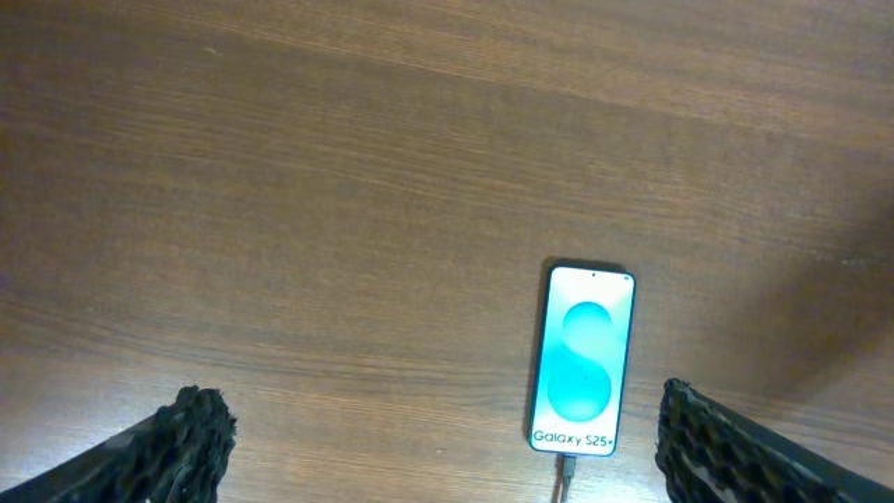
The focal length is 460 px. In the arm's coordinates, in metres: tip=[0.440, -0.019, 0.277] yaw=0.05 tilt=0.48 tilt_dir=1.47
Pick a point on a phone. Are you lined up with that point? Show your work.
Phone: pixel (591, 291)
Going straight down, the gripper lands at: (419, 300)
Offset right in the picture ≈ 0.144 m
Offset up in the picture ≈ 0.008 m
Picture right, in the arm's axes = (cos(yaw), sin(yaw)) = (cos(0.05), sin(0.05)) = (0.999, 0.050)
Picture up, in the arm's axes = (-sin(yaw), cos(yaw)) = (-0.050, 0.999)
Move = offset right × picture right + offset up × picture up = 0.144 × (0.999, 0.050) + 0.008 × (-0.050, 0.999) = (0.143, 0.015) m
New position = tip + move = (0.440, -0.019) + (0.143, 0.015) = (0.583, -0.004) m
Distance to move = √(0.143² + 0.015²) = 0.144 m
Lined up (within 0.02 m)? 0.144 ≥ 0.02, so no
